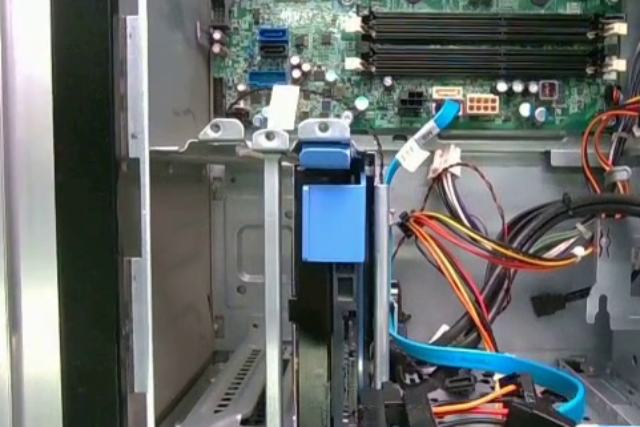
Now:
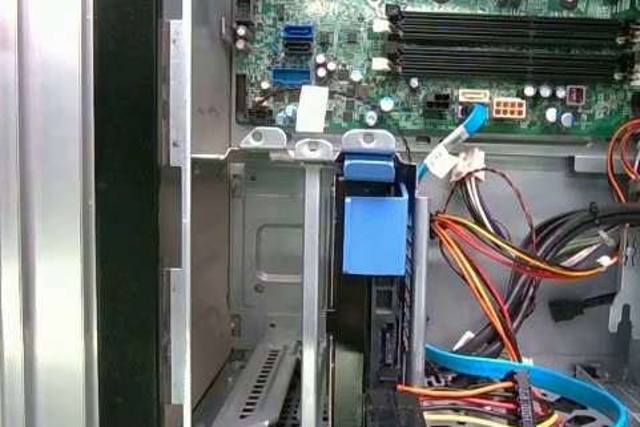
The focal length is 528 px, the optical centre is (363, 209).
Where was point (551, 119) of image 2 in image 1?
[525, 114]
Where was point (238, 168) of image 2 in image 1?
[218, 170]
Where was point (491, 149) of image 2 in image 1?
[468, 146]
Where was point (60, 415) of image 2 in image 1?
[47, 421]
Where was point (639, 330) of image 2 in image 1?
[617, 321]
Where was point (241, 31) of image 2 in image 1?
[217, 35]
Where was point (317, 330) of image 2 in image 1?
[279, 318]
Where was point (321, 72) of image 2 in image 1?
[296, 73]
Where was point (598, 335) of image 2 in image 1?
[581, 330]
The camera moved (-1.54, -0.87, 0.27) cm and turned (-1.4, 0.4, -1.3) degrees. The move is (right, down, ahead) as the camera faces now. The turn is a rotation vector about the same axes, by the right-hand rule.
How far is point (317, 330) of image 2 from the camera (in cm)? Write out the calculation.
Same point in image 1: (279, 318)
Lens distortion: small
Without the rotation = (279, 318) rotated by (1.4, -0.4, 1.3) degrees = (273, 303)
Parallax in x = 273 - 317 = -44 px
Pixels from centre = 273 - 363 = -90 px
Depth = (focal length * move right - pixels from centre * move ahead) / parallax = (528 * (-1.54) - (-90) * 0.27) / (-44) = (-813.12 - (-24.3)) / (-44) = -788.82 / (-44) = 17.9 cm
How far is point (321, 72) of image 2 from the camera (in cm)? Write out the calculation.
Same point in image 1: (296, 73)
Lens distortion: small
Without the rotation = (296, 73) rotated by (1.4, -0.4, 1.3) degrees = (295, 57)
Parallax in x = 295 - 321 = -26 px
Pixels from centre = 295 - 363 = -68 px
Depth = (focal length * move right - pixels from centre * move ahead) / parallax = (528 * (-1.54) - (-68) * 0.27) / (-26) = (-813.12 - (-18.36)) / (-26) = -794.76 / (-26) = 30.6 cm
